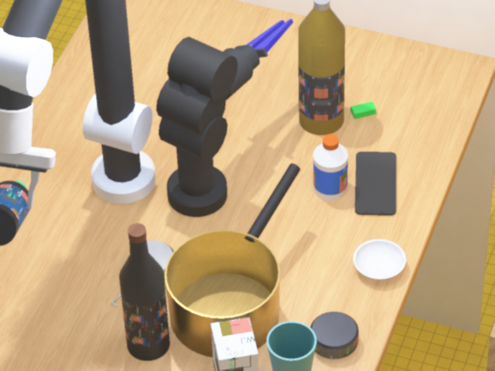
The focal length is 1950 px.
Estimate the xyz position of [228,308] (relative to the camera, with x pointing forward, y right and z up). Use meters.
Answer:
(3.469, -0.034, -0.218)

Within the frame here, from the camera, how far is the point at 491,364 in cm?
271.7

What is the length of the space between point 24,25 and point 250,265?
681 mm

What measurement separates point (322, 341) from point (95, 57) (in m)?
0.634

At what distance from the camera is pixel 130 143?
11.582ft

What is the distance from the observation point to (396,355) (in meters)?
4.492

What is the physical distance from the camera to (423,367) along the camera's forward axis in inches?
175.88

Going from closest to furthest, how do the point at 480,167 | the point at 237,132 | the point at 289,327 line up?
the point at 289,327
the point at 237,132
the point at 480,167

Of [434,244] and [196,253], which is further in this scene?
[434,244]

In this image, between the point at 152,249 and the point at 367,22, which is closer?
the point at 152,249

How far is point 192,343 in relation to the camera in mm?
3392

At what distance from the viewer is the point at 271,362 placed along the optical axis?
10.838 ft

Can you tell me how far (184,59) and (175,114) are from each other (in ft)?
0.333

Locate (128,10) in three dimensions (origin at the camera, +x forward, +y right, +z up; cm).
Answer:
(402.1, -24.6, 36.1)

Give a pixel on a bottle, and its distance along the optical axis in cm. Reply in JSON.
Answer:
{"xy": [144, 300], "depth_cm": 327.7}

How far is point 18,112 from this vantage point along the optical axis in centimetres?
309.1

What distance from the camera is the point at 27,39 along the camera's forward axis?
306.0 centimetres

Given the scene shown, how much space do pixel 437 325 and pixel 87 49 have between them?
114.6cm
